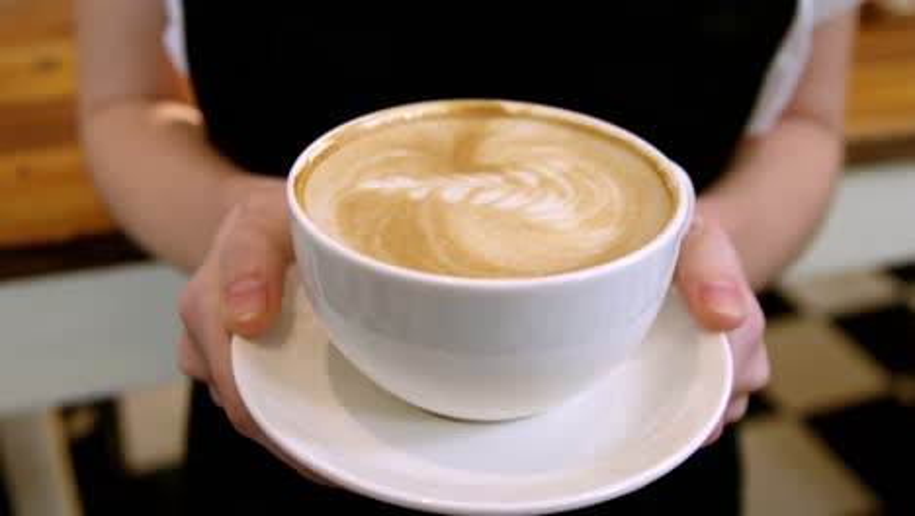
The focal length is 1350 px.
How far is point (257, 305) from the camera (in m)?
0.424
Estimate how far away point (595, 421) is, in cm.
42.0
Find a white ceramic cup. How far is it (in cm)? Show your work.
Location: (487, 317)
Endpoints: (315, 309), (659, 305)
Span in pixels = sqrt((659 - 315)^2 + (309 - 305)^2) = 344 px
Real span ≈ 9.9 cm
Distance from the camera = focal length * real span / span in pixels = 1350 * 9.9 / 344 = 38.9 cm
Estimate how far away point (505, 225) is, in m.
0.413
